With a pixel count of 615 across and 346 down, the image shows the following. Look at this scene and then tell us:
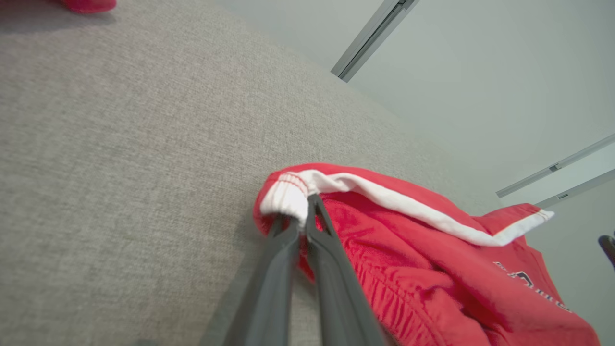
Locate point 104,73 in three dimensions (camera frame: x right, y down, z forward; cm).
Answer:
(-10.0, -4.6, 11.5)

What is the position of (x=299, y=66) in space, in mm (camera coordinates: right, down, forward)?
(-6, -113, 270)

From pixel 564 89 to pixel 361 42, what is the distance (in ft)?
2.10

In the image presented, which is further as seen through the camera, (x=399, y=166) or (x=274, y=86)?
(x=399, y=166)

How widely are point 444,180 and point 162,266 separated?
0.33m

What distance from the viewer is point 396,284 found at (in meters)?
0.12

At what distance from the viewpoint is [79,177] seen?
0.09 meters

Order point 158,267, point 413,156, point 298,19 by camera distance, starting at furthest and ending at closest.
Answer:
point 298,19 > point 413,156 > point 158,267

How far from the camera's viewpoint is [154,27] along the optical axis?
159mm

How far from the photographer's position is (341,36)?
557 mm

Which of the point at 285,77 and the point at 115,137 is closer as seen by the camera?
the point at 115,137

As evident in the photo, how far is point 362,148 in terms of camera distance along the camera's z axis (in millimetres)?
226

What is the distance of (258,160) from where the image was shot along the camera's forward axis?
0.458 ft

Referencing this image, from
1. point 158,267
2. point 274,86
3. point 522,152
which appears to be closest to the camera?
point 158,267

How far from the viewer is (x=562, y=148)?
83.2cm

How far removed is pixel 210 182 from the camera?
115mm

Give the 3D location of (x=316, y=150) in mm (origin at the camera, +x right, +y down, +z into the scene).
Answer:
(9, -11, 178)

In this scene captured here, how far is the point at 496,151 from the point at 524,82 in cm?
27.8

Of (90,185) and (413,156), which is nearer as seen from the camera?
(90,185)

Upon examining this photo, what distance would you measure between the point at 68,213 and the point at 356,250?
12.4 centimetres

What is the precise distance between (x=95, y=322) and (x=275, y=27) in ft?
1.94

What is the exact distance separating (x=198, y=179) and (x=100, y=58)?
0.274ft

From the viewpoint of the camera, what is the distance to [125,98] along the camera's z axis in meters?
0.11
